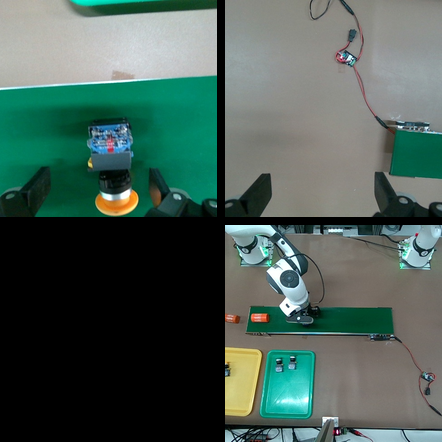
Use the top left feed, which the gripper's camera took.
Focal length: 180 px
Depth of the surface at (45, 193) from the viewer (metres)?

Roughly 0.142 m.

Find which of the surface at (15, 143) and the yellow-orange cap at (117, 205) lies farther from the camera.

The farther one is the surface at (15, 143).

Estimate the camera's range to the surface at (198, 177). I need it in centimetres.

Roughly 16.5 cm.

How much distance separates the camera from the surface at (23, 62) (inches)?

Roughly 9.2 in.

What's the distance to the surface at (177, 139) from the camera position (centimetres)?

The depth is 16.1 cm.

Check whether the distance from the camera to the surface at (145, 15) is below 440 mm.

yes

